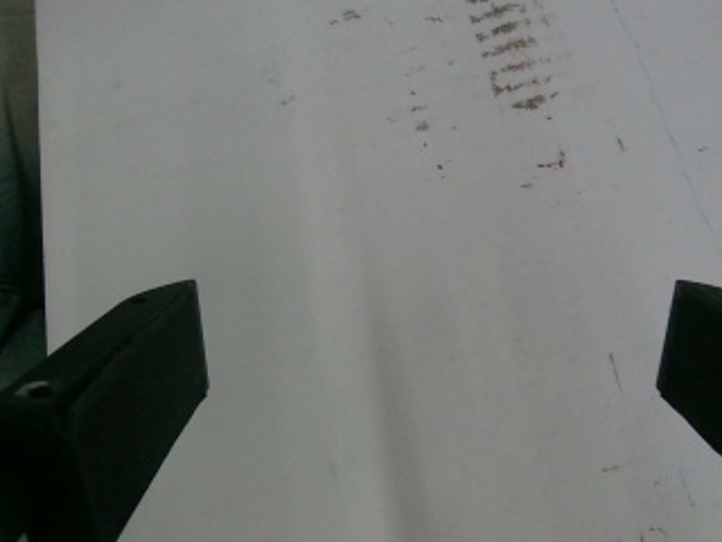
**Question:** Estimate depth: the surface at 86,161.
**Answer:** 24.3 centimetres

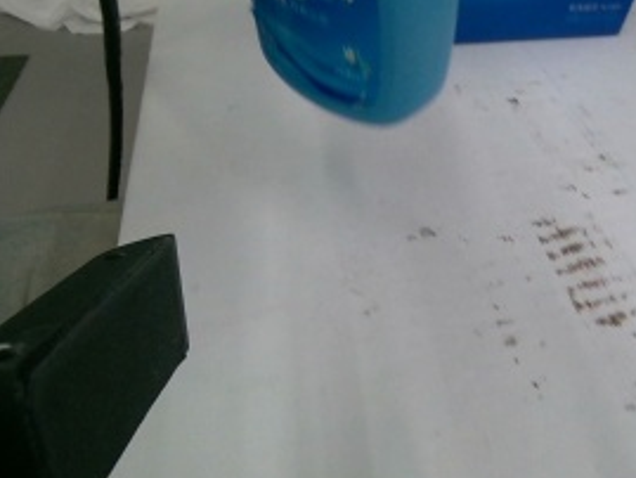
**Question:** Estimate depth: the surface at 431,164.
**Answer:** 31.1 centimetres

